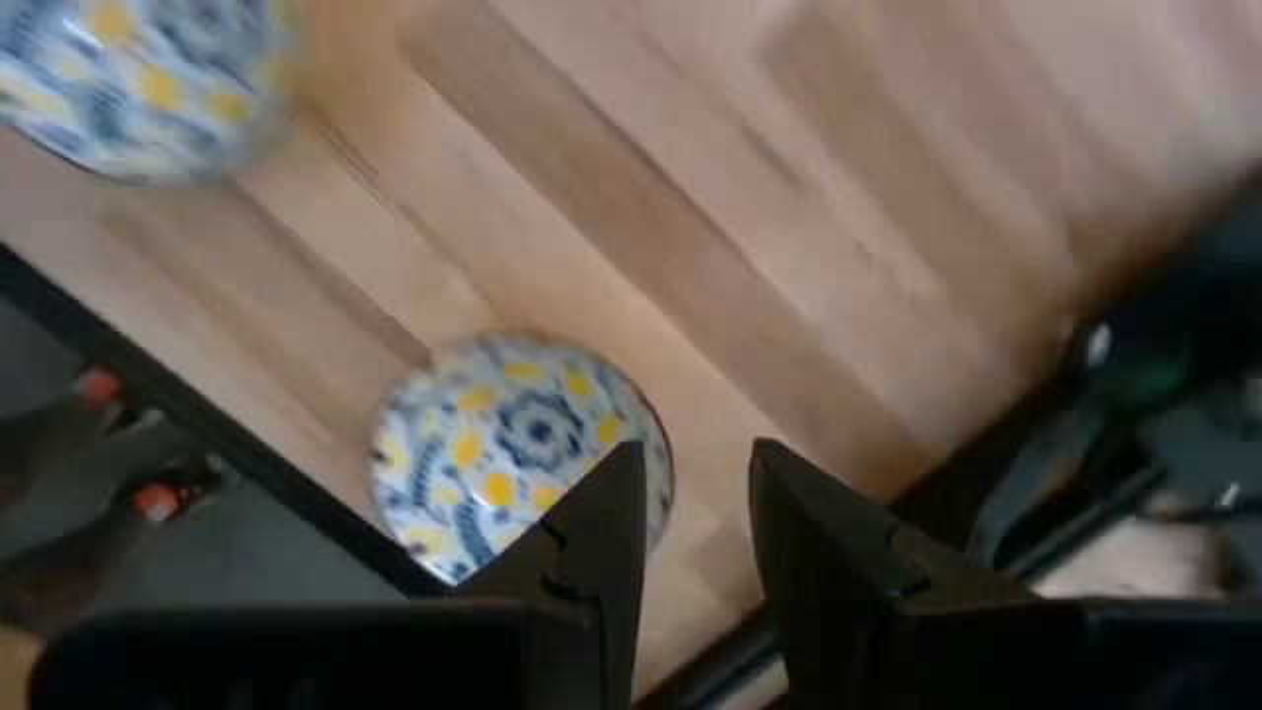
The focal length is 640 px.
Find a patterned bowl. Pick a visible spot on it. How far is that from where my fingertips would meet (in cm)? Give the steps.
Where the fingertips would meet: at (698, 465), depth ≈ 10.9 cm
Patterned bowl: at (501, 423), depth ≈ 26.4 cm
Forward = object depth − fingertip depth = 26.4 − 10.9 = 15.5 cm
Right of the fingertips ≈ -6.6 cm
Down from the fingertips ≈ 0.9 cm
Total distance = √(forward² + right² + down²) = √(15.5² + (-6.6)² + 0.9²) = 16.9 cm
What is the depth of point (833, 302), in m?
0.283
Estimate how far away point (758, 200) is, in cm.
27.1
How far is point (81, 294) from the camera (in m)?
0.284
